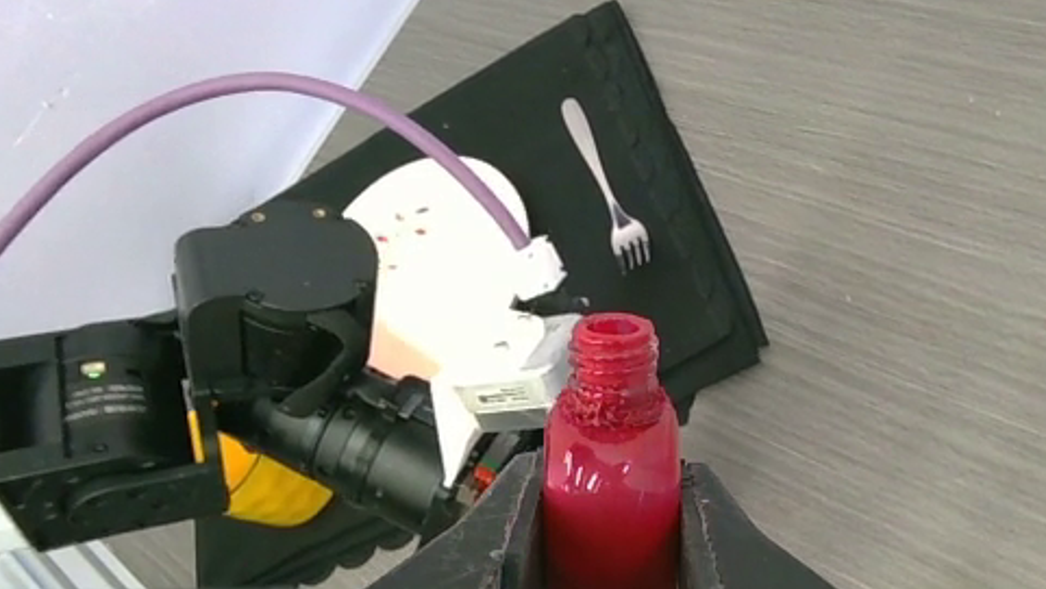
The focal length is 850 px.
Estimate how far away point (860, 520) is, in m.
0.488
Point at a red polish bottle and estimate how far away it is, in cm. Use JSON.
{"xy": [614, 424], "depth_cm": 11.8}
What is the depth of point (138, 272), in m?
0.778
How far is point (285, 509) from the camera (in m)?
0.601
